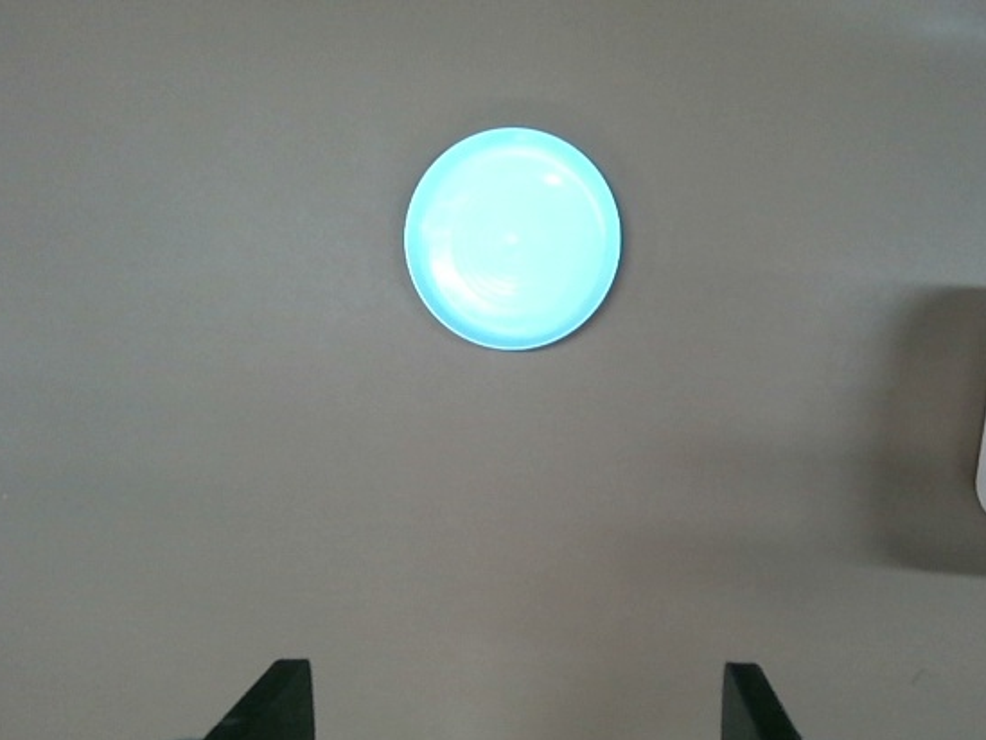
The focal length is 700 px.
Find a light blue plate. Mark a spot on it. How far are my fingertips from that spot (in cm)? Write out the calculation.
Where the fingertips would meet: at (517, 701), depth: about 16.4 cm
Light blue plate: at (512, 237), depth: about 60.7 cm
Ahead = object depth - fingertip depth = 60.7 - 16.4 = 44.3 cm
Right of the fingertips: about -3.2 cm
Down from the fingertips: about -23.7 cm
Straight-line distance = sqrt(ahead^2 + right^2 + down^2) = sqrt(44.3^2 + (-3.2)^2 + (-23.7)^2) = 50.3 cm
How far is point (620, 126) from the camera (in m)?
0.60
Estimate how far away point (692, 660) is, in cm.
65.8
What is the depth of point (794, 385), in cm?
62.2
